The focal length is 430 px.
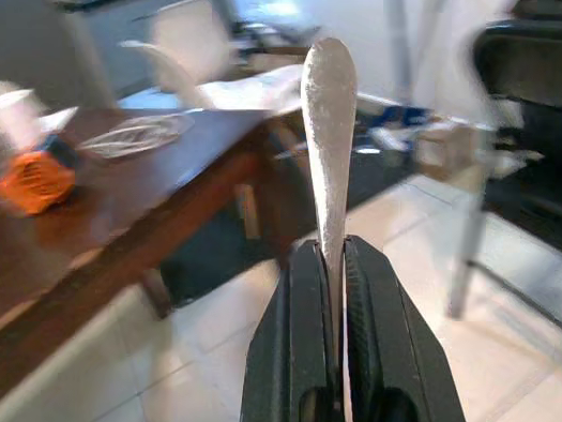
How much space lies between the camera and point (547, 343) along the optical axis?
38.68 inches

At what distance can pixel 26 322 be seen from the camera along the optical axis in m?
0.392

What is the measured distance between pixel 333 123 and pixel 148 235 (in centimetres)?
40.4

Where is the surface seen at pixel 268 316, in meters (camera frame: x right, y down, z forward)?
(-0.002, 0.020, 0.083)

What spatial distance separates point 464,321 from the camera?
1.095 metres

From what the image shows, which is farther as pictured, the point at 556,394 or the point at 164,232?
the point at 556,394

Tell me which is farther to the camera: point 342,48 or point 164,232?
point 164,232

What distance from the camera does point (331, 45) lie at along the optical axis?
12.6 cm

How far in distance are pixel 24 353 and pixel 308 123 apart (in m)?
0.395

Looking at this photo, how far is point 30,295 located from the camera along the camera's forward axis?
1.337 feet

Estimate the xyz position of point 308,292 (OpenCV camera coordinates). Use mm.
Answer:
(5, 15, 81)

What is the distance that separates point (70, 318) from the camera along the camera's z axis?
418 mm

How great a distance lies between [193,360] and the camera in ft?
3.975

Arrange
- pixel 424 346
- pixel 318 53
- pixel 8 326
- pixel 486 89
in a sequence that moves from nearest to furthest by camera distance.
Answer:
pixel 424 346 → pixel 318 53 → pixel 8 326 → pixel 486 89

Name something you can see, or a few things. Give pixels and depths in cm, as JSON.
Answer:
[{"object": "silver utensil", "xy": [328, 126], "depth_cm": 10.9}]

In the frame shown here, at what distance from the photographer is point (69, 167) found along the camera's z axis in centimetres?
54.7

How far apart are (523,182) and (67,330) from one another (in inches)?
32.32

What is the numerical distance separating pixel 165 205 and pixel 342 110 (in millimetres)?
407
